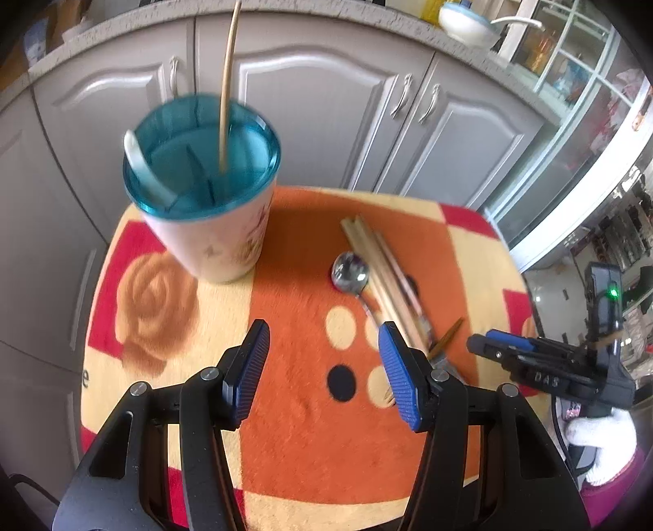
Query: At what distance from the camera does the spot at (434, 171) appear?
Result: 61.3 centimeters.
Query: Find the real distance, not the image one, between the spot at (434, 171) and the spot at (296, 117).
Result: Estimated: 40.1 centimeters.
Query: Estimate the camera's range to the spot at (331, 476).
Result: About 16.2 centimeters.
